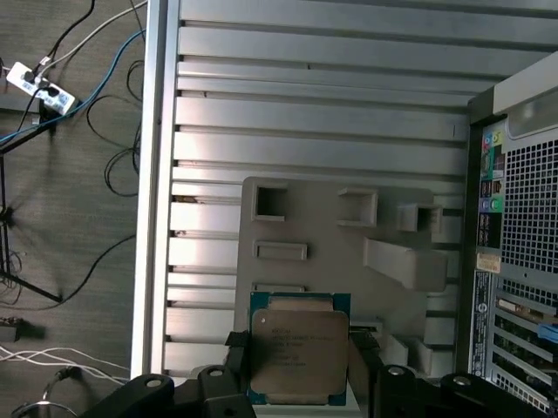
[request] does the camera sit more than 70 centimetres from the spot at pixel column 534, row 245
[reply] no
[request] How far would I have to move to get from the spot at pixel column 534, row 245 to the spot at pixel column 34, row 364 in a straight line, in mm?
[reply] Somewhere around 1482 millimetres.
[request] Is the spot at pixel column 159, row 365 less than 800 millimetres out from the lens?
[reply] yes
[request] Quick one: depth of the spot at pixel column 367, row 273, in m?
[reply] 0.389 metres from the camera.
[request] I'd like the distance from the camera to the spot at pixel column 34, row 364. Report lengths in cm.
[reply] Estimated at 118.7 centimetres.
